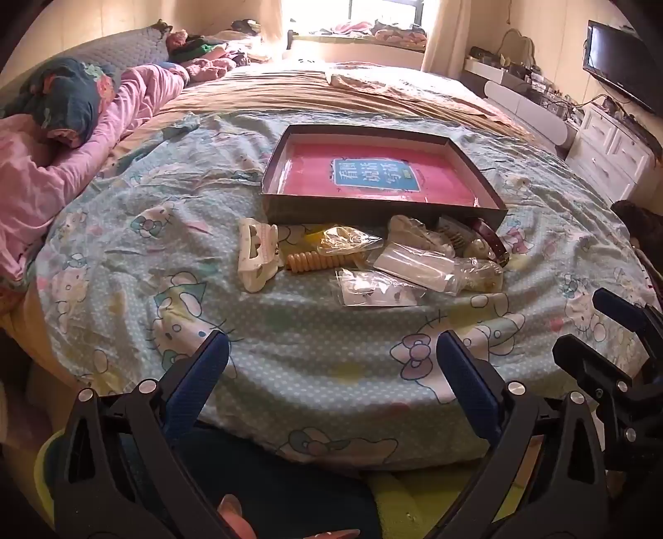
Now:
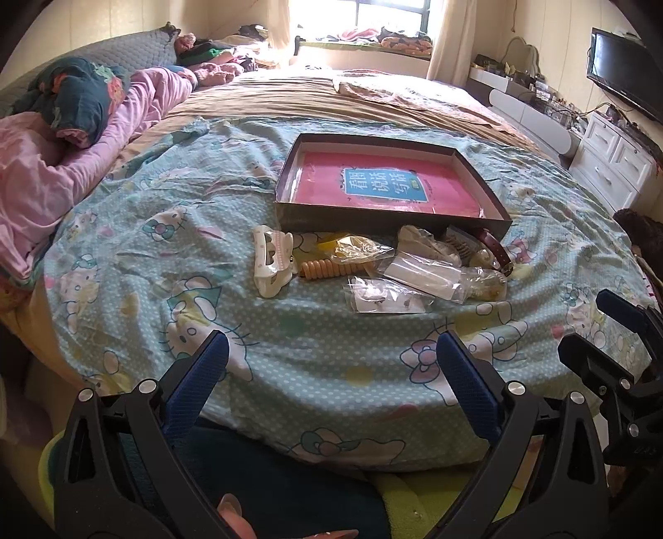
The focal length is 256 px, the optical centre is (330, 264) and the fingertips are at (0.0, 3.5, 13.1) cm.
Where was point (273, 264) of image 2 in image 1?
[257, 257]
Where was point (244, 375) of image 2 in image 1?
[228, 372]
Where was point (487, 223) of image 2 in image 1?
[482, 212]
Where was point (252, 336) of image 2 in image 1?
[237, 331]
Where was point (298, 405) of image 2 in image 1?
[284, 403]
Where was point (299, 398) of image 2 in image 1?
[285, 396]
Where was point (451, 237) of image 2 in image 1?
[444, 227]
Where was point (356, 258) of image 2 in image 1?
[342, 249]
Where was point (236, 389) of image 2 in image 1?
[222, 387]
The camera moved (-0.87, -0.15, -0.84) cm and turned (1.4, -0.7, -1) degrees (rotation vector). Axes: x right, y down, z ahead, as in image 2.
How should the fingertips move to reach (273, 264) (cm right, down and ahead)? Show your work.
Same point in image 1: (257, 257)
Lens distortion: small
Without the rotation = (257, 257) rotated by (-1.4, 0.7, 1) degrees = (260, 262)
Disparity in x = 260 - 273 = -13 px
Pixels from centre = 260 - 330 = -70 px
Depth = (focal length × move right - pixels from centre × move ahead) / disparity = (256 × (-0.87) - (-70) × (-0.84)) / (-13) = (-222.72 - 58.8) / (-13) = -281.52 / (-13) = 21.7 cm
Right of the camera ≈ -5.0 cm
Down from the camera ≈ 0.0 cm
Offset = (right, down, depth) - fingertips = (-5.0, 0.0, 21.7) - (0.0, 3.5, 13.1) = (-5.0, -3.5, 8.6) cm
Between the fingers? no
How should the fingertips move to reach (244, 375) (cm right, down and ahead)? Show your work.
Same point in image 1: (228, 372)
Lens distortion: too large to triangulate
Estimated depth ≈ 17.1 cm
Right of the camera ≈ -6.5 cm
Down from the camera ≈ 8.3 cm
Offset = (right, down, depth) - fingertips = (-6.5, 8.3, 17.1) - (0.0, 3.5, 13.1) = (-6.5, 4.8, 4.0) cm
Between the fingers? no
